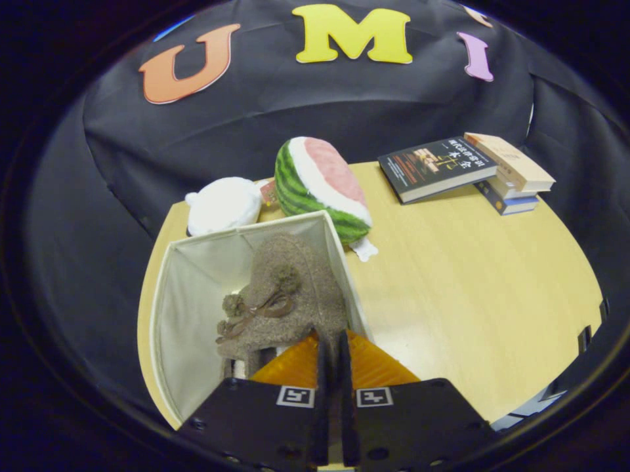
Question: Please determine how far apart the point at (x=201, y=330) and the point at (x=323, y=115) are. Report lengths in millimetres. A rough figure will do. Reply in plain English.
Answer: 637 mm

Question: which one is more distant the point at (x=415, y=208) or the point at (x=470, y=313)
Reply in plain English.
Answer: My answer is the point at (x=415, y=208).

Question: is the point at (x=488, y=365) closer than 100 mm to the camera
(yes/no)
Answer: no

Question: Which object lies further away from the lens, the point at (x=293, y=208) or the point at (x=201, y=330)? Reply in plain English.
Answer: That would be the point at (x=293, y=208).

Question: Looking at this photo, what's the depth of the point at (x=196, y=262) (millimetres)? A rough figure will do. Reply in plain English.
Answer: I'd say 255 mm.

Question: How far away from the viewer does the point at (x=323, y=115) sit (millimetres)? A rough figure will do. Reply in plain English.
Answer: It's 518 mm away.

